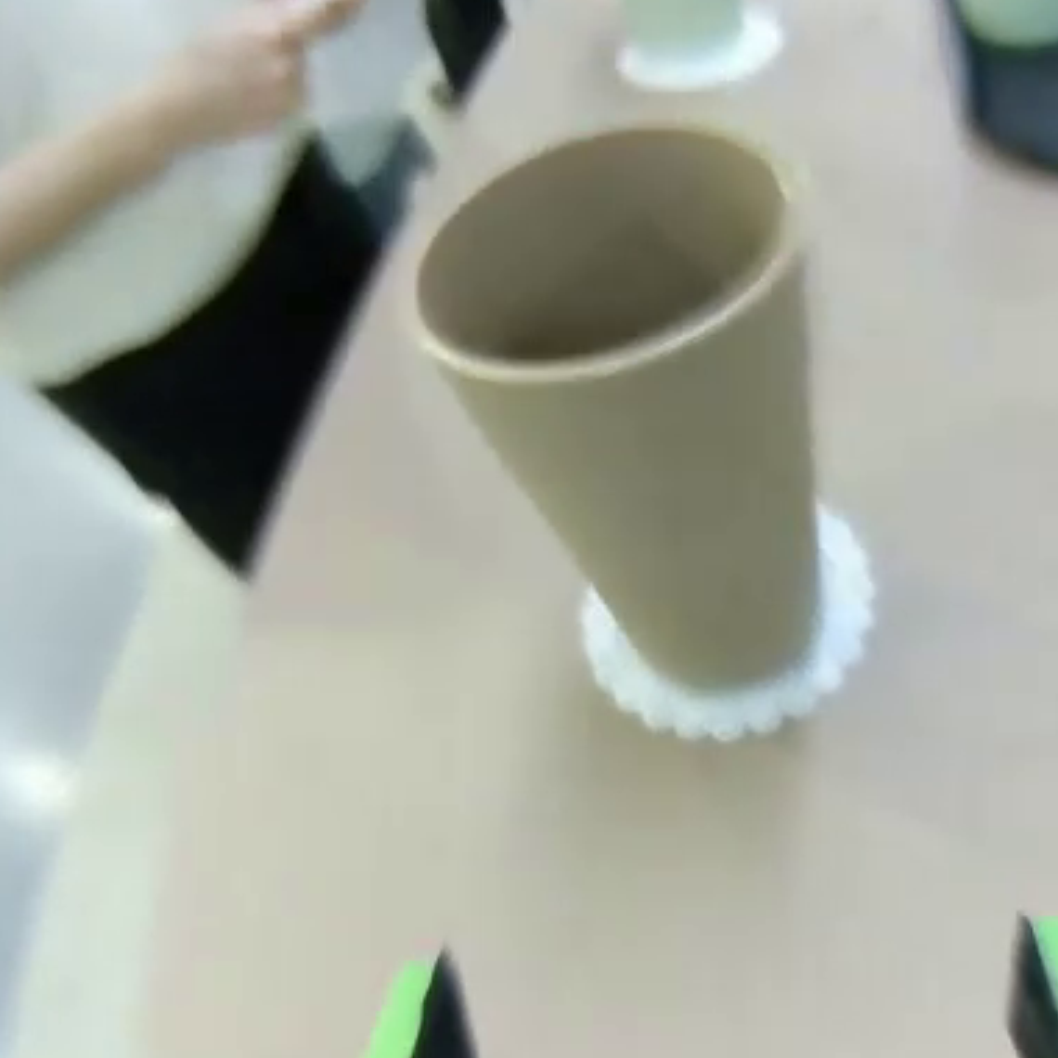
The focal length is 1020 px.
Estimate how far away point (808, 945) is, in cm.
27.7
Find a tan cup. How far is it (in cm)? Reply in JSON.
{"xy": [611, 299], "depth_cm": 26.2}
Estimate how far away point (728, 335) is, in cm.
18.4
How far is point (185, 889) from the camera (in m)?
0.330
